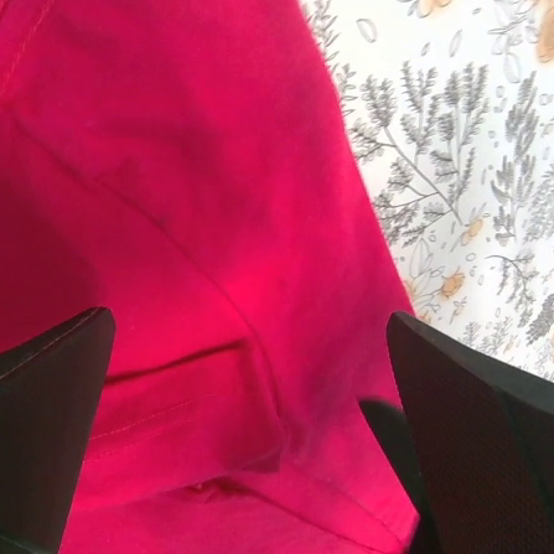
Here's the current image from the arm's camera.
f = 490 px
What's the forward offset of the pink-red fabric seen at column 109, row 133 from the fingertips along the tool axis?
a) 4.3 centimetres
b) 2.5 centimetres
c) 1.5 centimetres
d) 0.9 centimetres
b
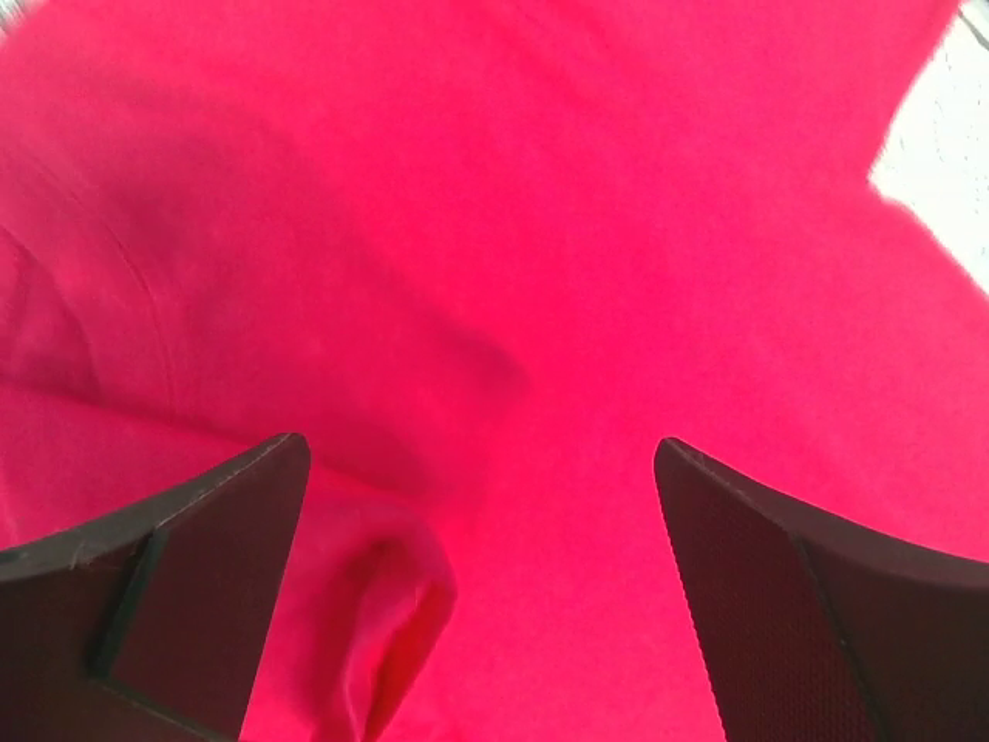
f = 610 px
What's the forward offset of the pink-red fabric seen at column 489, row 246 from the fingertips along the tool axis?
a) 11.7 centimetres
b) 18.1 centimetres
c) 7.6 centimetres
c
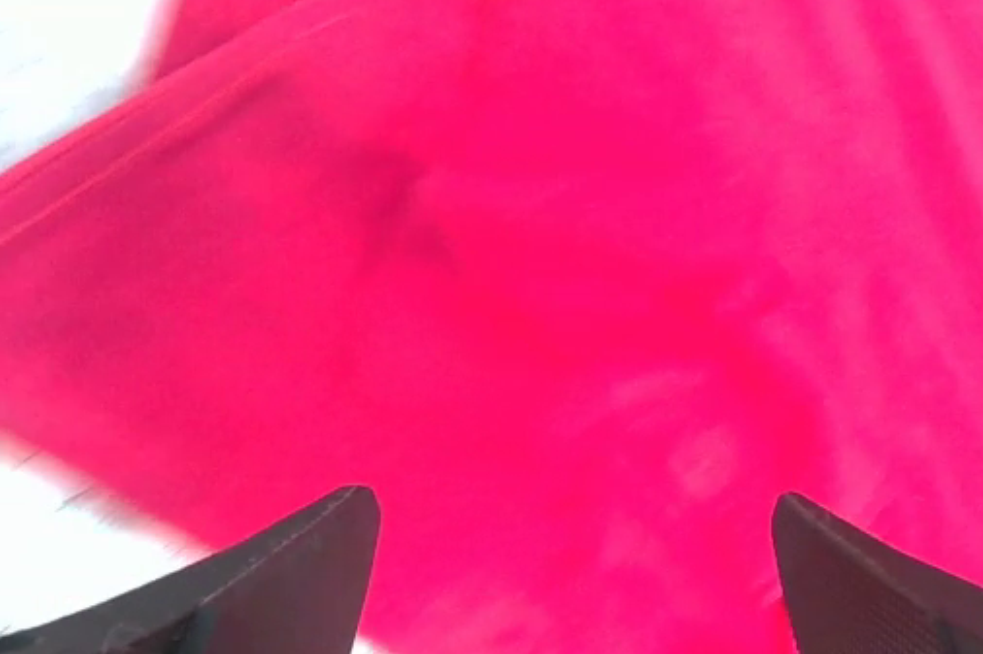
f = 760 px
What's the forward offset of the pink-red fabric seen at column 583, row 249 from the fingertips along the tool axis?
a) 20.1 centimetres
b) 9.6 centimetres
b
